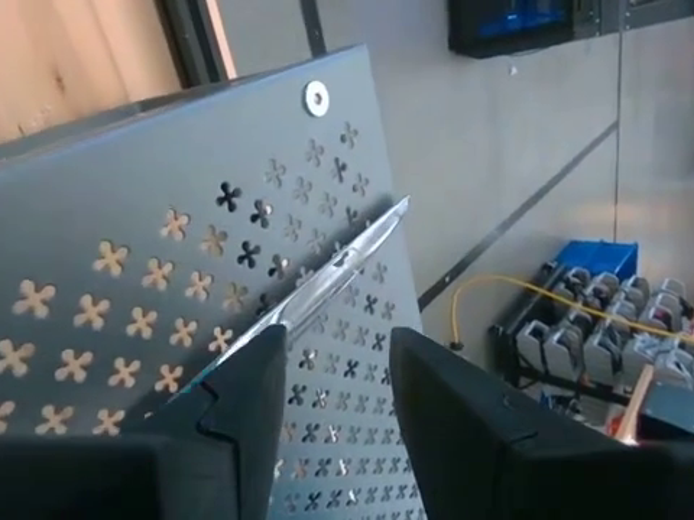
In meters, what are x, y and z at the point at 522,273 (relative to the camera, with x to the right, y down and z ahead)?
(1.057, 0.084, 2.951)

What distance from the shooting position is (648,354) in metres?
2.270

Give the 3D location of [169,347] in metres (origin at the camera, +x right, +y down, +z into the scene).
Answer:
(-0.040, 0.020, 0.103)

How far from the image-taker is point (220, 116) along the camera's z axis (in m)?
0.106

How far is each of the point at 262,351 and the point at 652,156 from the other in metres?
5.730

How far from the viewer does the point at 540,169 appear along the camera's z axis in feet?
9.684

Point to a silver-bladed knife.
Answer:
[341,267]

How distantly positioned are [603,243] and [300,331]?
376.1cm

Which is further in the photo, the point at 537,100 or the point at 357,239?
the point at 537,100

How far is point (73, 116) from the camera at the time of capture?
215 mm

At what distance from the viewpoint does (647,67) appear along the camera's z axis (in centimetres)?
433.1

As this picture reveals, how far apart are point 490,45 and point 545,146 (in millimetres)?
1131

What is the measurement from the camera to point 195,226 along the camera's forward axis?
0.341 ft

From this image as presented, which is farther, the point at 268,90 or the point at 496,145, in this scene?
the point at 496,145

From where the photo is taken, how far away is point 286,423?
0.435ft

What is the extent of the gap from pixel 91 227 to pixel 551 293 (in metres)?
3.013

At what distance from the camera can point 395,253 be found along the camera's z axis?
16.4 centimetres

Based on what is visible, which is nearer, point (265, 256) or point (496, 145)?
point (265, 256)
